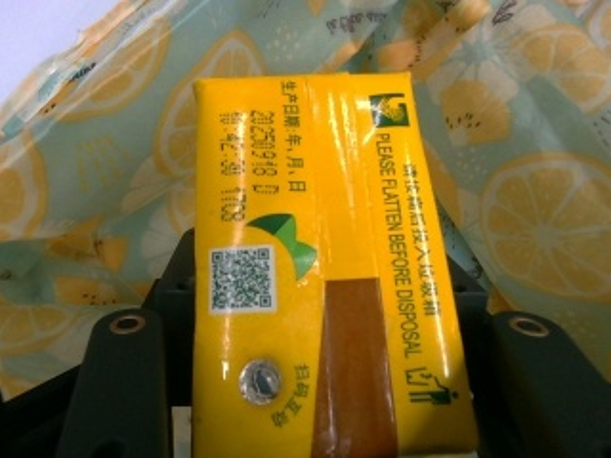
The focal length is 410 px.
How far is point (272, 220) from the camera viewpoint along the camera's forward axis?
0.071m

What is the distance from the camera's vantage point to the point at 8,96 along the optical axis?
185mm

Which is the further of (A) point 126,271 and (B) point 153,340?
(A) point 126,271

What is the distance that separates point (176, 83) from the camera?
97 mm

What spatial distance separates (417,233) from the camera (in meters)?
0.074

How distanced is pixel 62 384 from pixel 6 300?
0.174 ft

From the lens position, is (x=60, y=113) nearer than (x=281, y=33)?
Yes

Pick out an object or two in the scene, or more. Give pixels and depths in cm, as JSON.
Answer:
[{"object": "yellow drink carton", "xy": [329, 266], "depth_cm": 7.0}]

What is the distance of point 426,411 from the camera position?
6.6 cm

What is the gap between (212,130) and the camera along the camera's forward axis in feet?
0.243

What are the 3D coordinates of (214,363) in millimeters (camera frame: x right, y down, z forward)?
(-14, 21, 63)

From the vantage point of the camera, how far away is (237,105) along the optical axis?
0.076m

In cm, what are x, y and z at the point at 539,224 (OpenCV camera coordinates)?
(7.1, -0.1, 13.4)

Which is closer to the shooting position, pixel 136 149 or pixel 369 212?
pixel 369 212

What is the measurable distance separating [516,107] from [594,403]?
101 mm

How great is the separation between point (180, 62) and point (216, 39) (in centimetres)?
1.2

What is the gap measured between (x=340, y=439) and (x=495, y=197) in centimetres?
10.8

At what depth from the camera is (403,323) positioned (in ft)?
0.228
